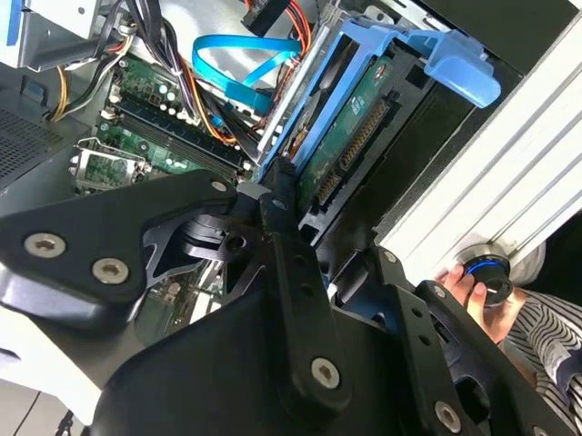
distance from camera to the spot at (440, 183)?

The spot at (440, 183) sits about 0.422 m away.

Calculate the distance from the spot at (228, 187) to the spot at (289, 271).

It's about 0.039 m.

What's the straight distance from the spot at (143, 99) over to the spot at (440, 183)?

Approximately 0.339 m.

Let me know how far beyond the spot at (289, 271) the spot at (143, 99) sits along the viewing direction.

About 0.275 m.

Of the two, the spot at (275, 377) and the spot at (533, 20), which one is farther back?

The spot at (533, 20) is farther.

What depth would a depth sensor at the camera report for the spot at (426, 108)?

0.111 m from the camera.

